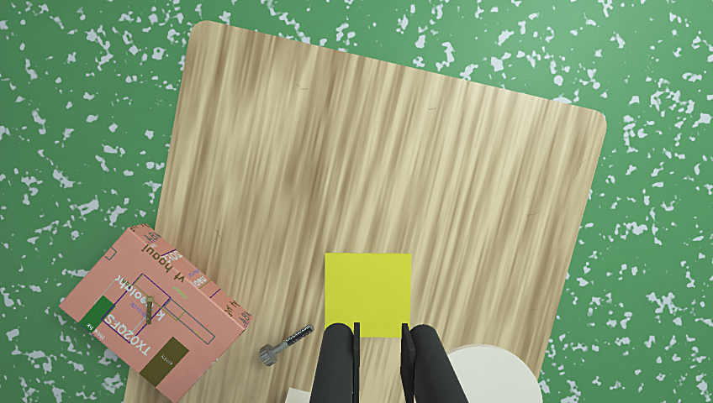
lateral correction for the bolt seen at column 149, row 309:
Left.
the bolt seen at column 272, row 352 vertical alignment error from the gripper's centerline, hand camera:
Down: 5.9 cm.
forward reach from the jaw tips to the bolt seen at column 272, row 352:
10.0 cm.
